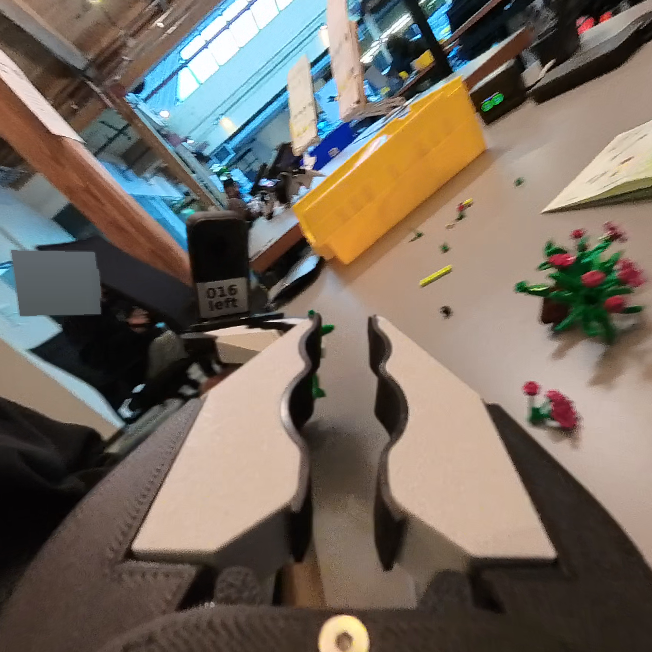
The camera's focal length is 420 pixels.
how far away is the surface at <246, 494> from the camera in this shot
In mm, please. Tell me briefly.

71 millimetres.

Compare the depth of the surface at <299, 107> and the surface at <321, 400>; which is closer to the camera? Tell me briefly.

The surface at <321, 400>, I think.

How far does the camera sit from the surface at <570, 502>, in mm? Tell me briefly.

The surface at <570, 502> sits about 67 millimetres away.

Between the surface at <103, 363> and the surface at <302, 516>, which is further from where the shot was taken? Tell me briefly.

The surface at <103, 363> sits farther back.

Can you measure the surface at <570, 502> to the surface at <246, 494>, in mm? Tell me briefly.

Approximately 56 millimetres.

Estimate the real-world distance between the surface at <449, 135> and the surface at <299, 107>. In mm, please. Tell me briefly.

2328 millimetres

